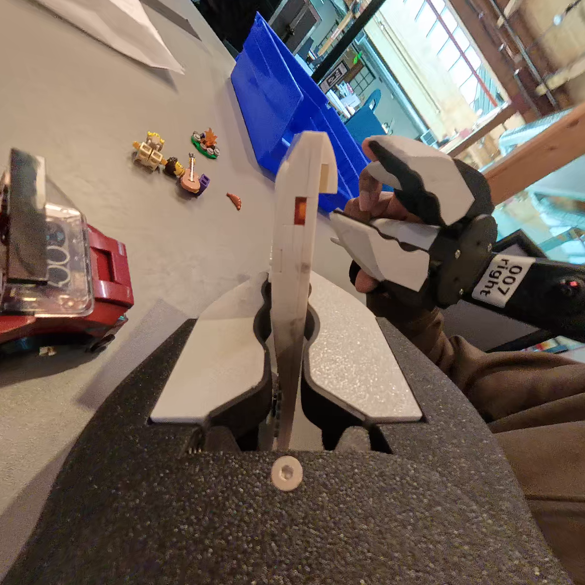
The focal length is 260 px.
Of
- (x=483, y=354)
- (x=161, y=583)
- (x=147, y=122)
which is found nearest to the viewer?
(x=161, y=583)

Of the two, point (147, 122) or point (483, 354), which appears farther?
point (483, 354)

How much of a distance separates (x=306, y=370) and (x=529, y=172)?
1843mm

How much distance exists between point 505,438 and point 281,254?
302mm

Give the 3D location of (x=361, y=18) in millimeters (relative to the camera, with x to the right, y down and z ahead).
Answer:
(307, -1225, 1194)

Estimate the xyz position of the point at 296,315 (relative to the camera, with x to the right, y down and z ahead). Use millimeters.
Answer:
(1, 8, 96)

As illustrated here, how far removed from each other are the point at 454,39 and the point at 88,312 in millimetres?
7055

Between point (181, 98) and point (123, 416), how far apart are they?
377mm

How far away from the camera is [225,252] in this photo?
23.0 cm

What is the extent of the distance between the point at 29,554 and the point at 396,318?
1.043 feet

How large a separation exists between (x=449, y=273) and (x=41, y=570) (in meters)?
0.227

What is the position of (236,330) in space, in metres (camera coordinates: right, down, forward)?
(-0.019, 0.013, 0.089)

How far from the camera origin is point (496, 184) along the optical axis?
4.599 ft

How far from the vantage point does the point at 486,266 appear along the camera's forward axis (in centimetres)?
21.6

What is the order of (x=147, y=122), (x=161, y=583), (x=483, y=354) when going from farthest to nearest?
1. (x=483, y=354)
2. (x=147, y=122)
3. (x=161, y=583)

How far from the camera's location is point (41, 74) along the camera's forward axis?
0.183m

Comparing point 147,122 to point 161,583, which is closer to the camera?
point 161,583

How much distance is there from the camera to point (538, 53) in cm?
421.7

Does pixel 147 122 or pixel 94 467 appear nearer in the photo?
pixel 94 467

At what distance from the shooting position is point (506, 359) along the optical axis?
1.110 ft

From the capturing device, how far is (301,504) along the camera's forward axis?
45mm

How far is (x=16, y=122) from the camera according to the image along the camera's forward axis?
15.2 cm

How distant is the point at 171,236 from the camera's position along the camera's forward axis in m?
0.194
